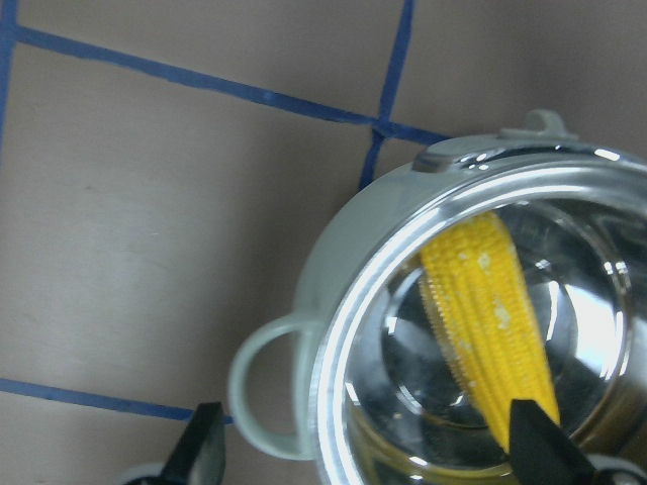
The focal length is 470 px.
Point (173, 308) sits 35.9cm from the camera.
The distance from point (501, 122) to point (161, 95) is 24.3cm.
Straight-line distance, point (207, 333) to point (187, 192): 11.0cm.
